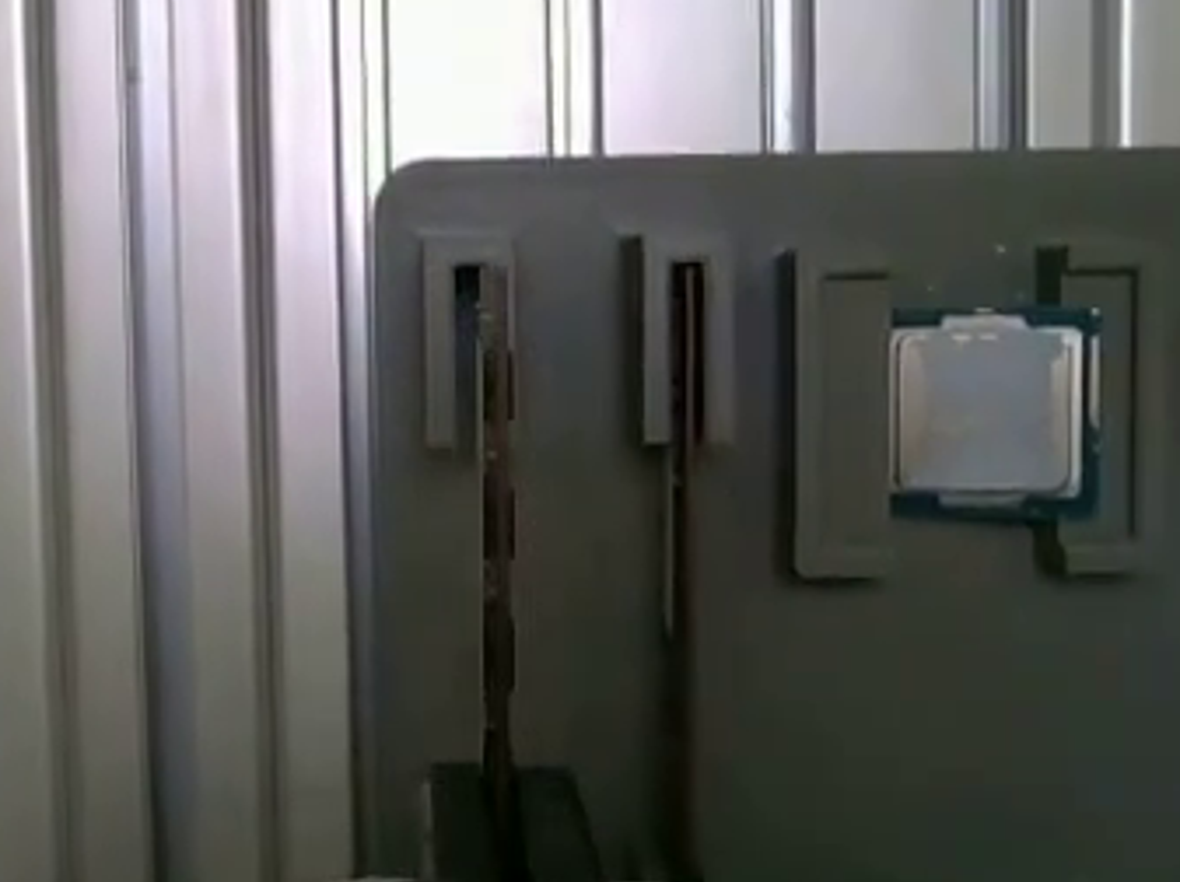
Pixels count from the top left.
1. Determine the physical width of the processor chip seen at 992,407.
Around 3.4 cm across.
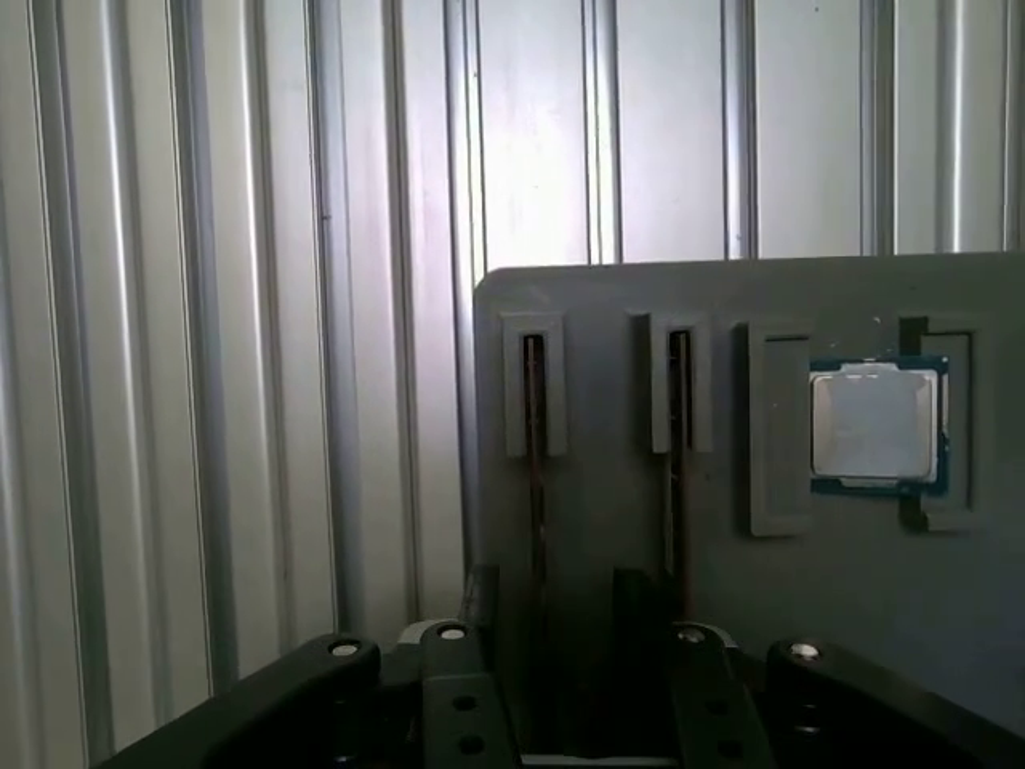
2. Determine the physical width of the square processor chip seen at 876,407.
Around 3.3 cm across.
